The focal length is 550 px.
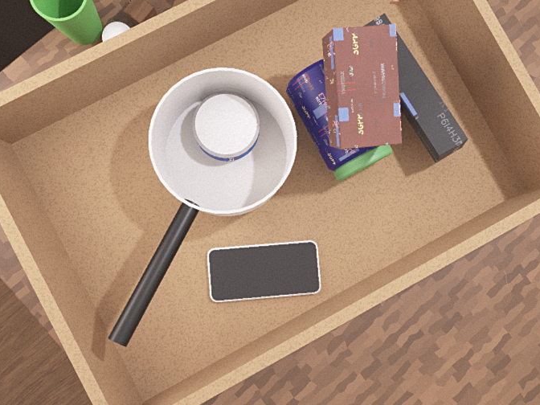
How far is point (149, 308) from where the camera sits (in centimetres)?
70.4

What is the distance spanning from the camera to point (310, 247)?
710mm

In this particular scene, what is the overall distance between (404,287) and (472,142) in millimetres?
255

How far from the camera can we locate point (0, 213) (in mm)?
592

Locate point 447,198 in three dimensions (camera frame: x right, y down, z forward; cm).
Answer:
(23.9, -0.6, 73.0)

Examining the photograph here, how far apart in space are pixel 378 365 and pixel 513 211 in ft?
0.850

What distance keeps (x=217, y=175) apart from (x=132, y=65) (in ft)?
0.562

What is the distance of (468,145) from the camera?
737 mm

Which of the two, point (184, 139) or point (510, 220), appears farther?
point (184, 139)

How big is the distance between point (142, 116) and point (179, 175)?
9.4 cm

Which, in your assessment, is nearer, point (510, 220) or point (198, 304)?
point (510, 220)

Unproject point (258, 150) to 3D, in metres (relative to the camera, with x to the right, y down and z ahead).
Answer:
(-0.015, -0.068, 0.722)

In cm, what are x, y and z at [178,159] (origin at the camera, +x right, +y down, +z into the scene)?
(-11.9, -5.6, 71.8)

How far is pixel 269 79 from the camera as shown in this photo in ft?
2.411

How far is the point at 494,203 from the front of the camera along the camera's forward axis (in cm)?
73.2

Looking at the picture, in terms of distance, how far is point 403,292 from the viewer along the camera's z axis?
720 millimetres

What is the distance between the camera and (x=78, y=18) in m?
0.645

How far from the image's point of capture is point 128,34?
2.014ft

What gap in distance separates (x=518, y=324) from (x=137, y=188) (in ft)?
1.757

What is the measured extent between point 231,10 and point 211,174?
0.206 metres
